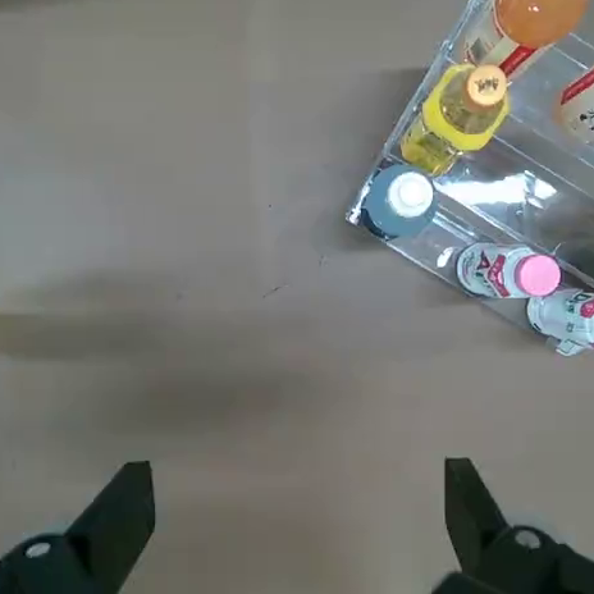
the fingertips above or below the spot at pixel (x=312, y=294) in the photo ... below
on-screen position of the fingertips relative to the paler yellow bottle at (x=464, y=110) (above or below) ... below
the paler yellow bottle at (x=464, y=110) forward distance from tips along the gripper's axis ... 230 mm
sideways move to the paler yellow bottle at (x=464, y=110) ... right 106 mm
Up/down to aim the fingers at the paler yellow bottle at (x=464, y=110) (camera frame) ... up
